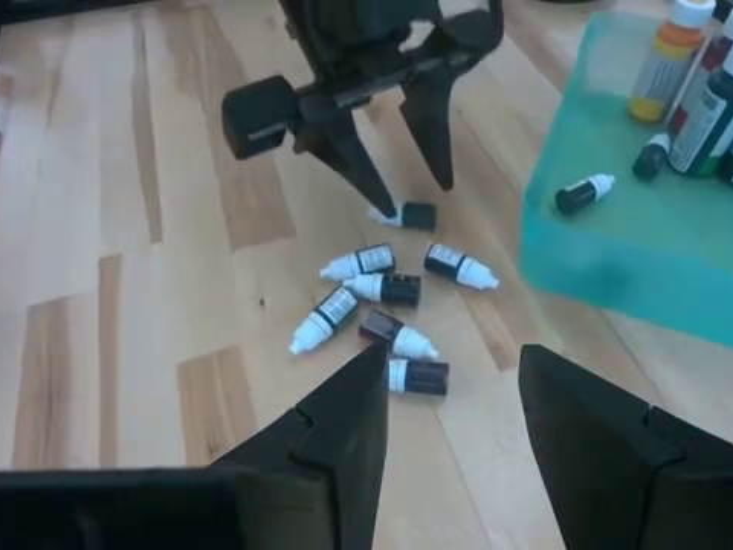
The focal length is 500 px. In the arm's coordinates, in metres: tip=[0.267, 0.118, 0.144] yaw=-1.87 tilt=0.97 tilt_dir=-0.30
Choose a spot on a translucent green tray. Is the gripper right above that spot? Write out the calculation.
Translucent green tray: pixel (686, 262)
Spot straight below the gripper: (427, 506)
Error right in the picture ≈ 0.132 m
Error up in the picture ≈ 0.102 m
Picture right, in the arm's axes = (cos(yaw), sin(yaw)) = (cos(-1.87), sin(-1.87)) = (-0.295, -0.956)
Picture up, in the arm's axes = (-sin(yaw), cos(yaw)) = (0.956, -0.295)
Move = error right · picture right + error up · picture up = 0.132 · (-0.295, -0.956) + 0.102 · (0.956, -0.295) = (0.059, -0.156) m
Goal = tip + move = (0.267, 0.118) + (0.059, -0.156) = (0.326, -0.038) m
Distance to move = √(0.059² + (-0.156)²) = 0.167 m
Lined up (within 0.02 m)? 0.167 ≥ 0.02, so no
